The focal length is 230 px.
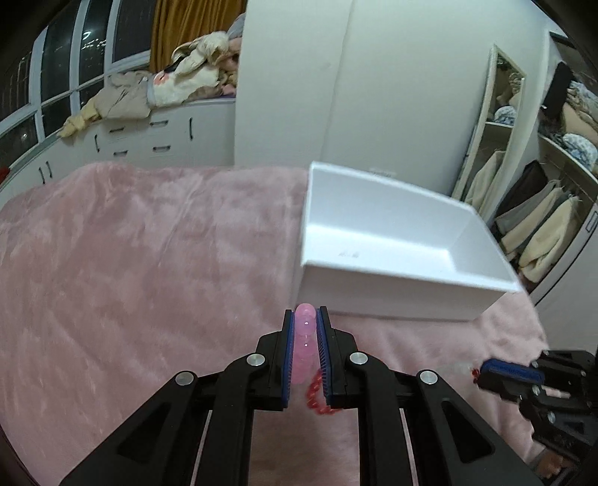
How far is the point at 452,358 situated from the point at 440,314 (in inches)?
2.41

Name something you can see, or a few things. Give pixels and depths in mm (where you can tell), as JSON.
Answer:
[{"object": "pink plush blanket", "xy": [130, 261], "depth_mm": 248}, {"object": "pink bead bracelet", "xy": [304, 342]}, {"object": "open white box", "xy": [404, 254], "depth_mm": 348}]

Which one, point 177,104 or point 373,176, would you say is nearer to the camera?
point 373,176

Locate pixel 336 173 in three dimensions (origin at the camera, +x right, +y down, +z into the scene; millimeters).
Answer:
(48, -114, 293)

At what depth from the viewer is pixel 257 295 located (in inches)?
10.26

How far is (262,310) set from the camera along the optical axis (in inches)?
9.87

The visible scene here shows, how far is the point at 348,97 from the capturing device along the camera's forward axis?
834mm

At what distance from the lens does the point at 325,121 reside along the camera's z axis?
2.707 feet

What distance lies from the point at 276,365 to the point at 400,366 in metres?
0.20

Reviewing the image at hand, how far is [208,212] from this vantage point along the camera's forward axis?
1.132 ft

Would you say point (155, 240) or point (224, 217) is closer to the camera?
point (155, 240)

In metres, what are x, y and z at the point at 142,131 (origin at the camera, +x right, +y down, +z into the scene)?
(-0.969, -0.771, 0.998)

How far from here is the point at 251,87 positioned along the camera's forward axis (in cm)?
69.6

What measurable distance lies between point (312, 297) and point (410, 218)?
0.710 feet

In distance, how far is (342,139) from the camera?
0.99 metres

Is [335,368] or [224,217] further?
[224,217]

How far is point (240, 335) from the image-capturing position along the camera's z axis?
0.746ft

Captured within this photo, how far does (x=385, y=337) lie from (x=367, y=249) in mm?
143
